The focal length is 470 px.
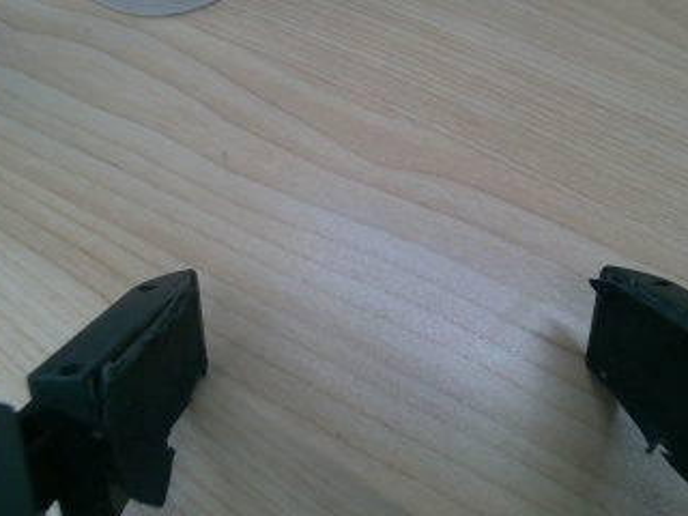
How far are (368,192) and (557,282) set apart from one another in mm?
52

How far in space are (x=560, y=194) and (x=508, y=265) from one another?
0.03m

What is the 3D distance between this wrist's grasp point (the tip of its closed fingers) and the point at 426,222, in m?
0.02

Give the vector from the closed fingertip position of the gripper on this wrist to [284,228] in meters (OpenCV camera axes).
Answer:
(-0.027, -0.014, 0.005)

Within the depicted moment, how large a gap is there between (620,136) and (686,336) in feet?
0.28

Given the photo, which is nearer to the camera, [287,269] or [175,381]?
[175,381]

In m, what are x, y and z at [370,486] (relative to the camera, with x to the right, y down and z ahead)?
(0.005, 0.044, 0.090)

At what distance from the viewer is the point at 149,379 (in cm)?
6.7

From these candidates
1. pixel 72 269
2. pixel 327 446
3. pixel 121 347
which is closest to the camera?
pixel 121 347

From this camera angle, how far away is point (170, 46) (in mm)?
151

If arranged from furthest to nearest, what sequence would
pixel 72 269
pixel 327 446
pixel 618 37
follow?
pixel 618 37 → pixel 72 269 → pixel 327 446

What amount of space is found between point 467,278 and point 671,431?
0.05m

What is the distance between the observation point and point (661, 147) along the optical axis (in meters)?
0.13

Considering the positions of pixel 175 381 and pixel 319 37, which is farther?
pixel 319 37

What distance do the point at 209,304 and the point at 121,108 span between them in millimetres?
71

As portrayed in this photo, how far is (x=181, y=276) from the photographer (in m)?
0.08

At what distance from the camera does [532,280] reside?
110 mm

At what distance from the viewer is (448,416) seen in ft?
0.31

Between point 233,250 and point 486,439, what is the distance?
7.1 centimetres

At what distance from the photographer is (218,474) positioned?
0.301 feet

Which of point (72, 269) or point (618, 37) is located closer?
point (72, 269)

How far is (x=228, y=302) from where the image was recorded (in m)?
0.11

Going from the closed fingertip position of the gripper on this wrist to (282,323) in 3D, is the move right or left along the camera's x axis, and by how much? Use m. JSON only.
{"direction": "left", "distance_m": 0.026}

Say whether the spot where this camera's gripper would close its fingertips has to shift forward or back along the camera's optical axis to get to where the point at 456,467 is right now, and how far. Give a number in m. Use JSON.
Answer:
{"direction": "back", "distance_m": 0.021}

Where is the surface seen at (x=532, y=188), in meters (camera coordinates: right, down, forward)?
(0.050, -0.018, 0.122)

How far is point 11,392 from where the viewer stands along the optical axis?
0.10 metres

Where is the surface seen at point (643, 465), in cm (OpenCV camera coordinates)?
(6.0, 4.1, 9.1)
